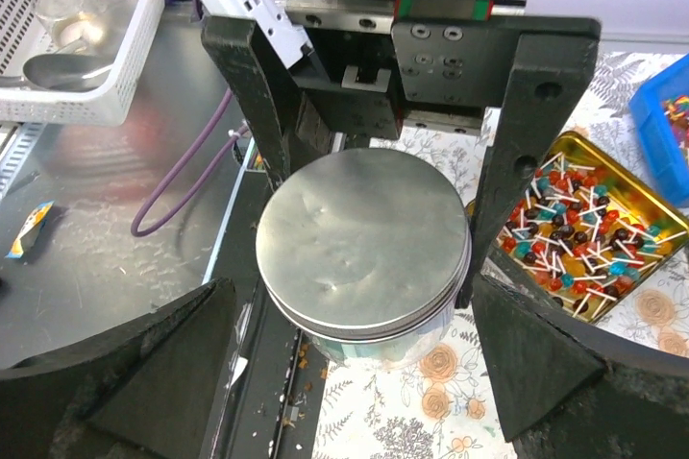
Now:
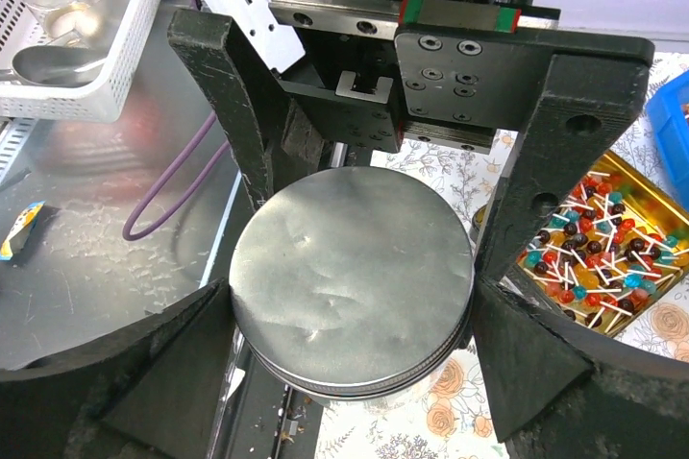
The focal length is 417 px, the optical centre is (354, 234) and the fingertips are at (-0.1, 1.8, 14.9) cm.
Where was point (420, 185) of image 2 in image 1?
[418, 161]
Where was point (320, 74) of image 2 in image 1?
[327, 70]
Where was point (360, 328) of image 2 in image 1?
[371, 281]
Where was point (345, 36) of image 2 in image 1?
[348, 35]
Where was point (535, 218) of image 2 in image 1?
[519, 179]
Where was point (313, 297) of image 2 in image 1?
[330, 257]
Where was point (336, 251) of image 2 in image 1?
[348, 218]
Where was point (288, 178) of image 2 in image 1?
[302, 161]
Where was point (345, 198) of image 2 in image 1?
[353, 174]
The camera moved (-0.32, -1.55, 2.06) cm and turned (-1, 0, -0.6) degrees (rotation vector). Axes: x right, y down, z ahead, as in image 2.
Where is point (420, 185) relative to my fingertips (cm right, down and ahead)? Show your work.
Match in image 1: (418, 161)
Lens distortion: small
Corrected for the turn = (418, 161) rotated by (1, 0, 0.6) degrees = (419, 154)
Disparity in y = 154 - 185 = -31 px
Pixels from centre = 154 - 234 = -80 px
Depth = (focal length · move down - pixels from centre · move ahead) / disparity = (417 · (-1.55) - (-80) · 2.06) / (-31) = (-646.35 - (-164.8)) / (-31) = -481.55 / (-31) = 15.5 cm
Right of the camera = (x - centre x) · depth / focal length = (420 - 354) · 15.5 / 417 = 2.5 cm
Down from the camera = (y - centre y) · depth / focal length = (185 - 234) · 15.5 / 417 = -1.8 cm
Offset = (right, down, depth) - fingertips = (2.5, -1.8, 15.5) - (-0.1, 1.8, 14.9) = (2.6, -3.6, 0.6) cm
Would closing now pinch that exact spot? no
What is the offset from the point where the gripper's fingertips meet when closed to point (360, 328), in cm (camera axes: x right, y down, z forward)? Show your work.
Match in image 1: (371, 281)
Lens distortion: small
Corrected for the turn = (371, 281) rotated by (1, 0, 0.6) degrees = (371, 274)
Disparity in y = 274 - 328 = -54 px
Pixels from centre = 274 - 234 = 40 px
Depth = (focal length · move down - pixels from centre · move ahead) / disparity = (417 · (-1.55) - 40 · 2.06) / (-54) = (-646.35 - 82.4) / (-54) = -728.75 / (-54) = 13.5 cm
Right of the camera = (x - centre x) · depth / focal length = (360 - 354) · 13.5 / 417 = 0.2 cm
Down from the camera = (y - centre y) · depth / focal length = (328 - 234) · 13.5 / 417 = 3.0 cm
Offset = (right, down, depth) - fingertips = (0.2, 3.0, 13.5) - (-0.1, 1.8, 14.9) = (0.3, 1.2, -1.4) cm
Would closing now pinch that exact spot? yes
